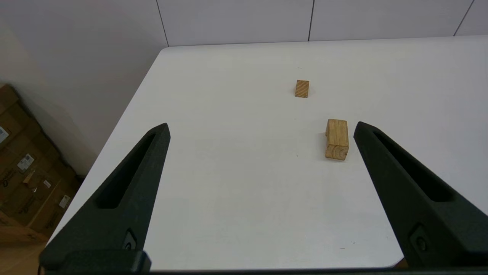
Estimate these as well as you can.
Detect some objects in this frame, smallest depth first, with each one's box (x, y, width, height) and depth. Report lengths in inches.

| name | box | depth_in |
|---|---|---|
| wooden block | [325, 119, 24, 41] | 14.8 |
| wooden block | [295, 80, 14, 18] | 19.4 |
| brown cardboard box | [0, 104, 29, 45] | 34.1 |
| brown cardboard box | [0, 120, 40, 55] | 34.3 |
| brown cardboard box | [0, 133, 52, 69] | 34.7 |
| brown cardboard box | [29, 181, 46, 56] | 41.0 |

